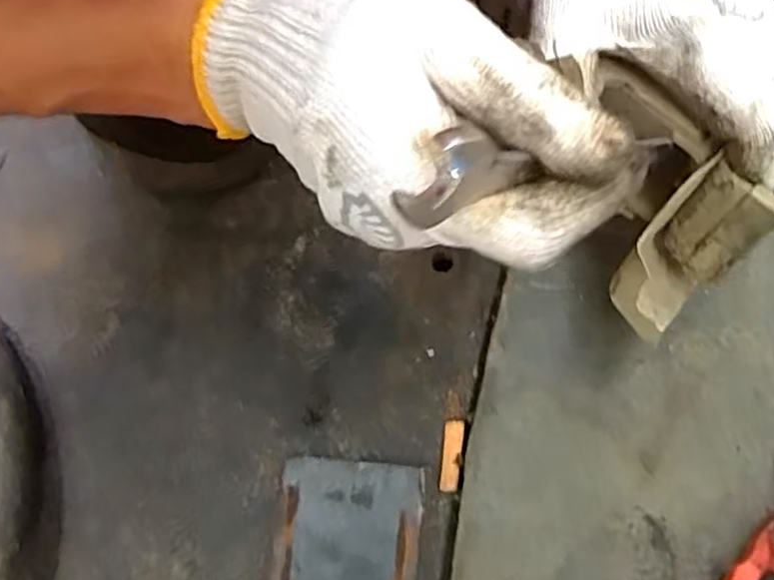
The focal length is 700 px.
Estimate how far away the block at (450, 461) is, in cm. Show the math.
Endpoints: (455, 418), (447, 493)
Real span ~ 3.8 cm
Span in pixels = sqrt((455 - 447)**2 + (493 - 418)**2) = 75 px
Distance from the camera = focal length * real span / span in pixels = 700 * 3.8 / 75 = 35.5 cm
